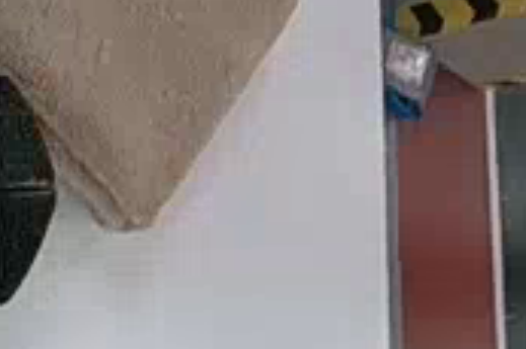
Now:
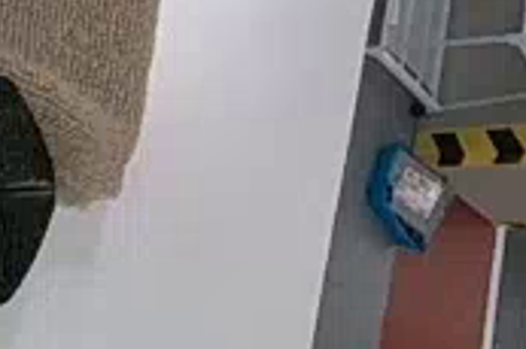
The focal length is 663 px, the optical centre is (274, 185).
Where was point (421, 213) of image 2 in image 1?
[412, 83]
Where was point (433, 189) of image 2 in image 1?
[420, 57]
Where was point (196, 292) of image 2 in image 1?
[301, 22]
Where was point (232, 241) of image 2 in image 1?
out of view
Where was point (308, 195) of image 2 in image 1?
out of view
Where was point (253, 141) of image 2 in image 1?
out of view
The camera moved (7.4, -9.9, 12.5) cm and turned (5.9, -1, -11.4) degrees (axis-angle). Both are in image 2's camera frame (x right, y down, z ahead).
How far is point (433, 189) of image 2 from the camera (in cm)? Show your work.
In image 1: (420, 57)
Lens distortion: small
Without the rotation = (420, 57) rotated by (-5.9, 1, 11.4) degrees = (446, 158)
Disparity in y = 158 - 189 = -31 px
Pixels from centre = 158 - 185 = -27 px
Depth = (focal length * move down - pixels from centre * move ahead) / disparity = (663 * (-9.9) - (-27) * 12.5) / (-31) = (-6563.7 - (-337.5)) / (-31) = -6226.2 / (-31) = 200.8 cm
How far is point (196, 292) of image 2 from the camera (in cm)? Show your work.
In image 1: (301, 22)
Lens distortion: small
Without the rotation = (301, 22) rotated by (-5.9, 1, 11.4) degrees = (336, 102)
Disparity in y = 102 - 292 = -190 px
Pixels from centre = 102 - 185 = -83 px
Depth = (focal length * move down - pixels from centre * move ahead) / disparity = (663 * (-9.9) - (-83) * 12.5) / (-190) = (-6563.7 - (-1037.5)) / (-190) = -5526.2 / (-190) = 29.1 cm
